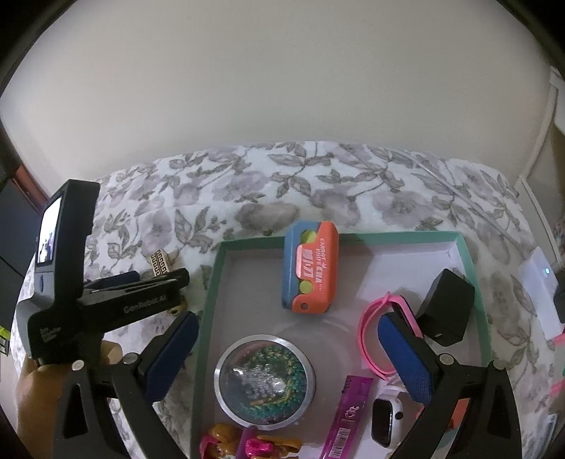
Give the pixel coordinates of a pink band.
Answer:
(371, 335)

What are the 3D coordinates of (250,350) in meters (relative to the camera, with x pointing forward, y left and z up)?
(0.137, 0.025, -0.070)

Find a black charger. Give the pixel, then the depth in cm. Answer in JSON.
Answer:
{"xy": [447, 305], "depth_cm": 12.7}

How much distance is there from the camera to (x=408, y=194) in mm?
226

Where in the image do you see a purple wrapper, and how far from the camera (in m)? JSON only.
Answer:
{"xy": [348, 420], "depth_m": 0.111}

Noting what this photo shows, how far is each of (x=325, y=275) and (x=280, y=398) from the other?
0.301 feet

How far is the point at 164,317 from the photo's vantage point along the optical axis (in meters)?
0.19

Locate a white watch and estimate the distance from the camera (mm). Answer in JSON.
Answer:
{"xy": [385, 417], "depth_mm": 98}

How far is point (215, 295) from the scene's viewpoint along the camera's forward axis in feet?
0.57

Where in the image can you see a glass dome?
(265, 383)

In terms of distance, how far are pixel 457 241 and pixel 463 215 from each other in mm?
73

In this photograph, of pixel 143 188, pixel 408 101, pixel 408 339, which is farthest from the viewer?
pixel 143 188

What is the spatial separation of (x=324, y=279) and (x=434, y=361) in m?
0.10

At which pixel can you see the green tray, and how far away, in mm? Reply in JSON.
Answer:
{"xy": [208, 304], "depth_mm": 163}

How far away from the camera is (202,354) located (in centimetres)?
14.4

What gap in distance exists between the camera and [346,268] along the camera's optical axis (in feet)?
0.62

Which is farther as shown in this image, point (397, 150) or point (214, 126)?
point (214, 126)

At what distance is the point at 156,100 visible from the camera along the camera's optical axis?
29.0cm

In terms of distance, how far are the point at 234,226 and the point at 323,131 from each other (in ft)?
0.69

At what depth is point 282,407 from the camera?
111mm

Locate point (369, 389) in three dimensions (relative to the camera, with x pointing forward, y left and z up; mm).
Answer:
(125, -60, -102)

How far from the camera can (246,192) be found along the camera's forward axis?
26.6 centimetres

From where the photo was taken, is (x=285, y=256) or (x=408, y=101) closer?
(x=285, y=256)
